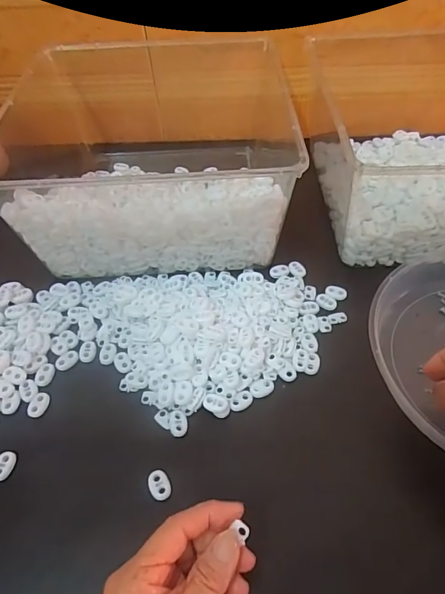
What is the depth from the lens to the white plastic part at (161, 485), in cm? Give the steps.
Edges: (159, 469), (159, 501)
Real size across the line of sight ≈ 2.5 cm
Size in the image = 501 − 469 = 32 px
Focal length ≈ 400 px
Distance = focal length × real size ÷ size in the image = 400 × 2.5 ÷ 32 = 31.2 cm
